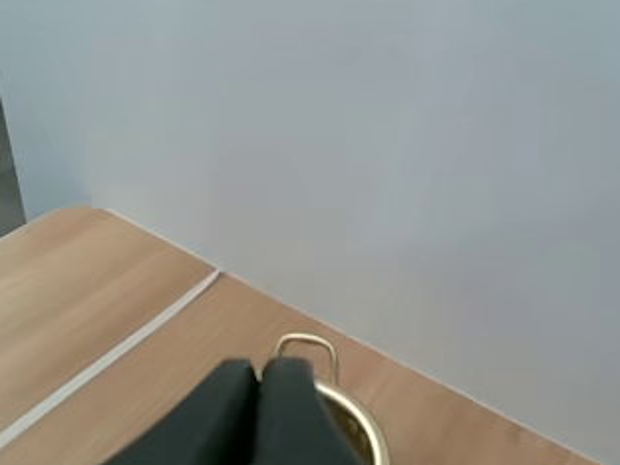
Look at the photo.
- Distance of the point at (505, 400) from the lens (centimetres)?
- 68.2 centimetres
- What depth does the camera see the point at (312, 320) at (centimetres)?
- 77.8 centimetres
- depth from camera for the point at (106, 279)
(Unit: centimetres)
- 80.8 centimetres
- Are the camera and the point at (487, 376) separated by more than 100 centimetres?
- no
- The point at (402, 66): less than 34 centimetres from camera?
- no
